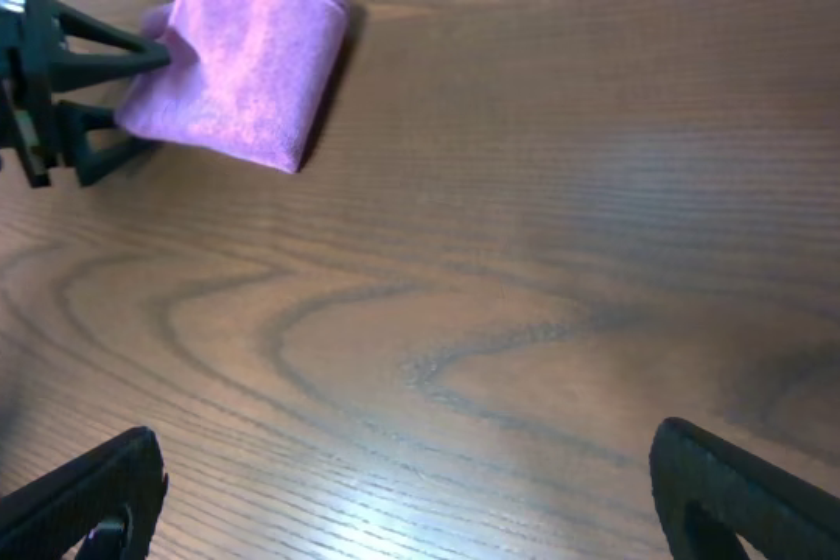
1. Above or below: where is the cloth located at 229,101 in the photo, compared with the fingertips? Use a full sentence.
The cloth located at 229,101 appears above the fingertips in the photo.
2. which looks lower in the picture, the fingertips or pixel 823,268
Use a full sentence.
In the picture, the fingertips appear lower than pixel 823,268.
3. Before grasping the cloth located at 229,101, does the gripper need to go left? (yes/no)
yes
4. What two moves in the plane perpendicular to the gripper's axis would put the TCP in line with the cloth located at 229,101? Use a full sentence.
The in-plane displacement from the gripper axis to the cloth located at 229,101 amounts to 10.7 centimeters to the left and 4.0 centimeters up.
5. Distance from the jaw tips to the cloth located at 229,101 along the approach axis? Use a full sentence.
Along the tool axis, the cloth located at 229,101 sits beyond the tool tip by 26.3 centimeters.
